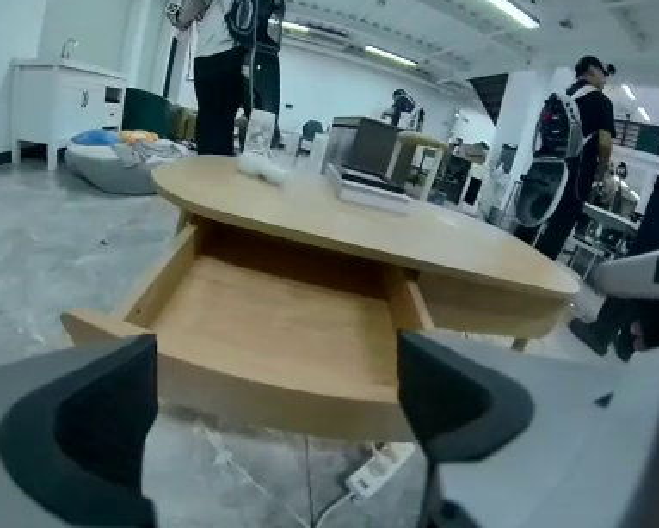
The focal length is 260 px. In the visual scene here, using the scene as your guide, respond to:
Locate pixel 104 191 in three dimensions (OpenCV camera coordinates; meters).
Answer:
(-1.323, -0.378, 1.144)

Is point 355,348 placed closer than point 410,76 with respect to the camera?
Yes

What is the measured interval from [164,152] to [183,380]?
1.853 metres

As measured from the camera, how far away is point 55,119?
38.01 inches

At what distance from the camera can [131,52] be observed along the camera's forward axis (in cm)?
195.9

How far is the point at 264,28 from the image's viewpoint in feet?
2.923

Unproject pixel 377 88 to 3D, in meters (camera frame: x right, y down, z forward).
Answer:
(1.154, -3.635, 4.754)

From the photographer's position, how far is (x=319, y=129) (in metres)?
4.858

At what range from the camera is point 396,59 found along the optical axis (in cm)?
437.7

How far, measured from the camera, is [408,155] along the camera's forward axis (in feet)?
5.667

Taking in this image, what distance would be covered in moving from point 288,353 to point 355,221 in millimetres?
242

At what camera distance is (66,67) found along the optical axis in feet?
2.783

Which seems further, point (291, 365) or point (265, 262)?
point (265, 262)

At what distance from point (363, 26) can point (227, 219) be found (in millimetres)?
5534

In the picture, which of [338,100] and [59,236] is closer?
[59,236]

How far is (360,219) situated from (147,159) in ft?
4.775

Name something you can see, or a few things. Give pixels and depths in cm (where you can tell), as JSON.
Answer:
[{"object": "power strip", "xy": [381, 465]}, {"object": "drawer", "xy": [279, 331], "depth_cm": 32.9}]

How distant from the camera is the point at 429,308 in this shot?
0.446 metres
